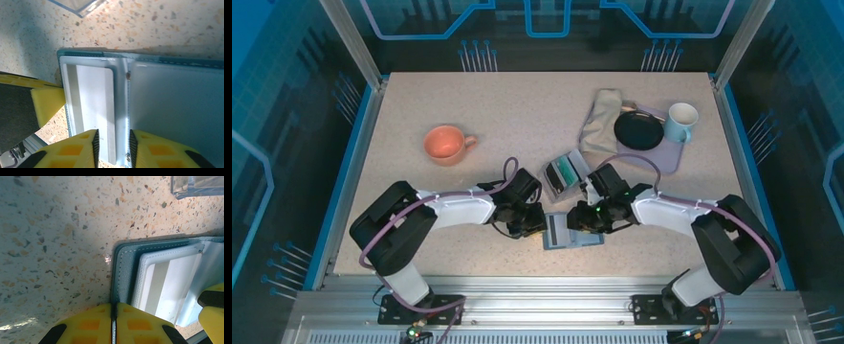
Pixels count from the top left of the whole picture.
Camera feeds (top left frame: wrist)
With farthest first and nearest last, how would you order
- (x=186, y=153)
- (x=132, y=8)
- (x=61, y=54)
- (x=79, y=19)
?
1. (x=61, y=54)
2. (x=79, y=19)
3. (x=132, y=8)
4. (x=186, y=153)

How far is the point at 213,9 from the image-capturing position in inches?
2.37

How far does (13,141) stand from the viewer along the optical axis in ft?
0.358

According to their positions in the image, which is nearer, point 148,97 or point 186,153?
point 186,153

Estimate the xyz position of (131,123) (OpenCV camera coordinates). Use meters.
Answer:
(0.013, 0.027, 0.097)

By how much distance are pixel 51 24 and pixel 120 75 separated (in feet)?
0.293

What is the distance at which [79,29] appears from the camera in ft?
0.362

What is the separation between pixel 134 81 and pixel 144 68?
0.011m

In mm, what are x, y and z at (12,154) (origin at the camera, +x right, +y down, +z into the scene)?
(-269, 185, 366)

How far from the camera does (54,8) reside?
0.119 metres

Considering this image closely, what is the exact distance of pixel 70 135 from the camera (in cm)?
16.8

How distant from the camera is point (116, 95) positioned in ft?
0.314

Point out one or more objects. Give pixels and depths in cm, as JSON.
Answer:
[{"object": "pale grey flat card", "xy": [95, 105], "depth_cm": 11.0}]

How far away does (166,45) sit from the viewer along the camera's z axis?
7.6cm

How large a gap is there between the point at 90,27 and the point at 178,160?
0.099 meters

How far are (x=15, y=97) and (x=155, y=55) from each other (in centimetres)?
10.5

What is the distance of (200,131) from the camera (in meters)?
0.072

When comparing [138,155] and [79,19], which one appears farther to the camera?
[79,19]
